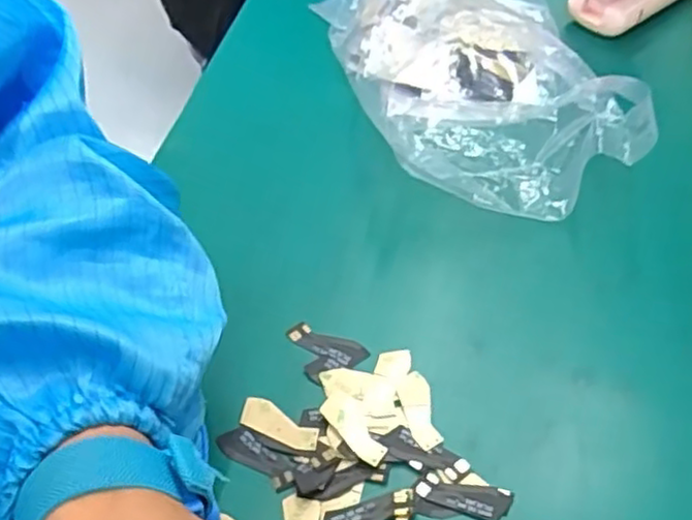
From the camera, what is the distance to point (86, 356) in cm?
21.1

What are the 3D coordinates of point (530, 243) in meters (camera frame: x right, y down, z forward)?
(0.093, -0.006, 0.353)

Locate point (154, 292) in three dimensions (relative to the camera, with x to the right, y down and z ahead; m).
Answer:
(-0.064, 0.013, 0.247)

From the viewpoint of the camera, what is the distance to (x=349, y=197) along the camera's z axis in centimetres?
39.7

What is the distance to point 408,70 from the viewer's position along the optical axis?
0.428 meters

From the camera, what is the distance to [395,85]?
1.390 ft

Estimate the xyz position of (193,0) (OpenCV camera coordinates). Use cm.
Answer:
(-15.9, -26.9, 83.0)

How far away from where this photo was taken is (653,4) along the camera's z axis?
0.484 m

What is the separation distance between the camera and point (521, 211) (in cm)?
36.6

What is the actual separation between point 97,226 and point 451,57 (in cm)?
25.6

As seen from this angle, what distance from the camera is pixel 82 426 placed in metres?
0.198

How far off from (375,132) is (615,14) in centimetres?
18.4

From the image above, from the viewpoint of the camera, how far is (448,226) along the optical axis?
0.357 m

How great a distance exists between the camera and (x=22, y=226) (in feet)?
0.779
